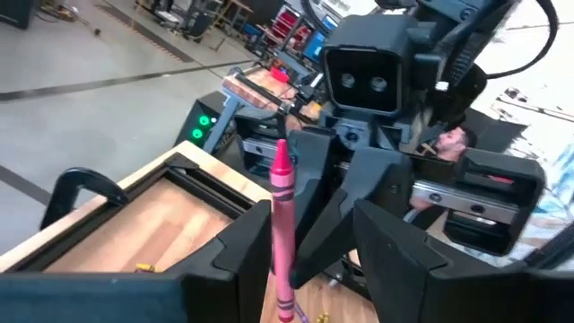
Depth-wise, of the spot at pixel column 101, row 116 and the spot at pixel column 186, row 57, the nearer is the spot at pixel column 101, row 116.
The depth at the spot at pixel column 326, row 305 is 0.6 m.
Checking the spot at pixel column 86, row 64 against the spot at pixel column 290, row 178, the one with less depth is the spot at pixel column 290, row 178.
Measured from the camera, the spot at pixel column 59, row 245 is 0.4 m away.
